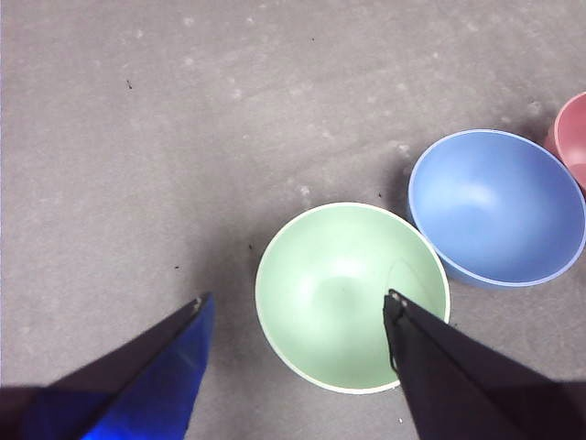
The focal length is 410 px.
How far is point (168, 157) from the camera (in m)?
0.47
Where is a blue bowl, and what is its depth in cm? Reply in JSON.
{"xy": [499, 206], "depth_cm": 42.7}
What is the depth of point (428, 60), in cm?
53.9
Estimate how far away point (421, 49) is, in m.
0.55
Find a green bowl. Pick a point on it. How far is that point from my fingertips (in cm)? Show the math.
Where the fingertips would meet: at (299, 304), depth ≈ 13.3 cm
Green bowl: at (352, 294), depth ≈ 39.2 cm
Ahead = object depth - fingertip depth = 39.2 - 13.3 = 25.9 cm
Right of the fingertips ≈ 5.0 cm
Down from the fingertips ≈ 4.3 cm
Distance = sqrt(ahead^2 + right^2 + down^2) = sqrt(25.9^2 + 5.0^2 + 4.3^2) = 26.7 cm
